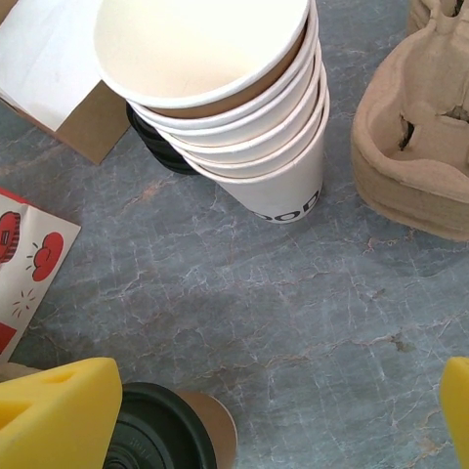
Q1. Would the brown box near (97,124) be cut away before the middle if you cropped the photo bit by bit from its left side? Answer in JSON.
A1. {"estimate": "yes"}

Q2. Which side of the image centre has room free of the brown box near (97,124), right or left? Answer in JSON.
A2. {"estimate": "right"}

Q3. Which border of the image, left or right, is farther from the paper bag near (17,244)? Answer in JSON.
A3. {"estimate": "right"}

